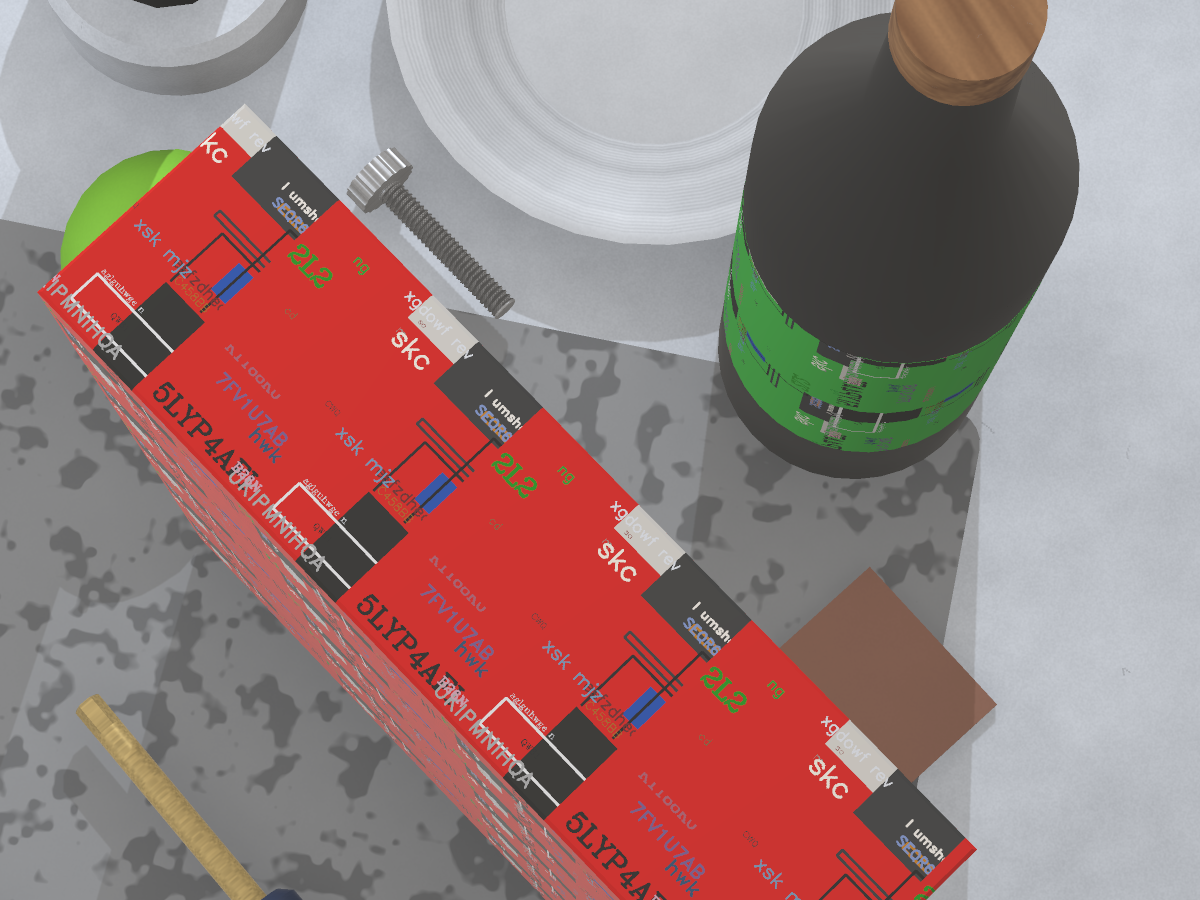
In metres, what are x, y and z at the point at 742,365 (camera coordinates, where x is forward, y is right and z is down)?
(0.900, 0.038, -0.023)

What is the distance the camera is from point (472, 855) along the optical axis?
3.050 ft

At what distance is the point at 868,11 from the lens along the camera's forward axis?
0.964 m

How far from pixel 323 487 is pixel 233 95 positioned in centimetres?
34.1

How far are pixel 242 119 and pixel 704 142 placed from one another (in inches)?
12.36

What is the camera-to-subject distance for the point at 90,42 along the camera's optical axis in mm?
942

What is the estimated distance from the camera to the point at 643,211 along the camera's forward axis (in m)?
0.950

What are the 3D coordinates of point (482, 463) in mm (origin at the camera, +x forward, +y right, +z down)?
(655, -23, 3)

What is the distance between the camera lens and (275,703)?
937 mm

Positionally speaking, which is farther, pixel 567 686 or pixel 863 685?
pixel 863 685

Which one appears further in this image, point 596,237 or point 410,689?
point 596,237

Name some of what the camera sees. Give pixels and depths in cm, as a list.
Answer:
- bolt [391, 192]: 95.4 cm

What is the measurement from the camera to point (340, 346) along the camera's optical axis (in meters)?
0.659

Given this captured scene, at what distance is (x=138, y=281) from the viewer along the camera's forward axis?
66.1 centimetres

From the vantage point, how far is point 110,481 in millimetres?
949

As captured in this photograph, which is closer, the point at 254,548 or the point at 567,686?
the point at 567,686

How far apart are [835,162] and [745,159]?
22.0 centimetres

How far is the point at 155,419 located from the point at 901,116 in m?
0.166
